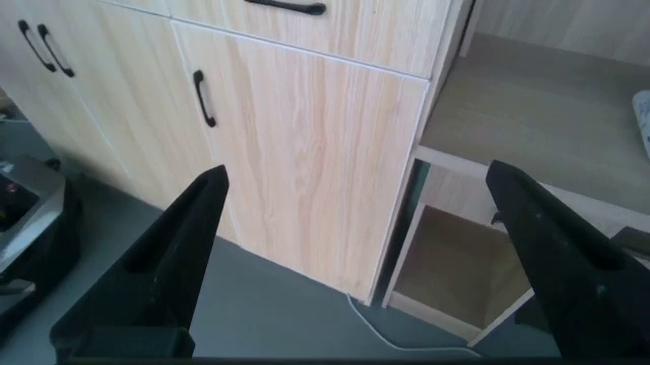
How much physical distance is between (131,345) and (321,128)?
1.705ft

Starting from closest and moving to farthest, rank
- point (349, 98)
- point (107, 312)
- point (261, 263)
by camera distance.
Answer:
1. point (107, 312)
2. point (349, 98)
3. point (261, 263)

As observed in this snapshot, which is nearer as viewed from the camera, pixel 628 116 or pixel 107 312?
pixel 107 312

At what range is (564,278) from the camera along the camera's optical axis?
3.44 inches

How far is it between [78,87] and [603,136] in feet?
3.57

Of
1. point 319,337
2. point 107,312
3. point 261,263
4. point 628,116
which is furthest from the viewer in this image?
point 261,263

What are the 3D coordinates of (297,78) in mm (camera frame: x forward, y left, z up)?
(514, 43, 177)

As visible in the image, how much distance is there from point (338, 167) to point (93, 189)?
1104 mm

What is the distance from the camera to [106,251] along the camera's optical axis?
43.44 inches

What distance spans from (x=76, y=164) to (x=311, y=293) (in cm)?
92.9

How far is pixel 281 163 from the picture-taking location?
0.67 m

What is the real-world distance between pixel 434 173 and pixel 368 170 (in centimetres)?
11.2

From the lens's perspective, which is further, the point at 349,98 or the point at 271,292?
the point at 271,292

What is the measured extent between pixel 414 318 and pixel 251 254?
554mm

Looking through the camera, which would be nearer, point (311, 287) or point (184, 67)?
point (184, 67)

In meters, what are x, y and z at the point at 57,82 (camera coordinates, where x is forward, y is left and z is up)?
(0.819, 0.666, 0.277)

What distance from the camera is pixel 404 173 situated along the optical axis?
22.18 inches

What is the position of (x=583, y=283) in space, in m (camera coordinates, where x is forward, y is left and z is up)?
(0.080, -0.062, -0.022)

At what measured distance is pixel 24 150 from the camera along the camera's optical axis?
4.399ft

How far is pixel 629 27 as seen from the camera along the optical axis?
636 mm

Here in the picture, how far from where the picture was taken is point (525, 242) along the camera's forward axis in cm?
10.7

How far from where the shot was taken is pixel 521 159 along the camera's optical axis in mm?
499

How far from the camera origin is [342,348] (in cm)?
94.9
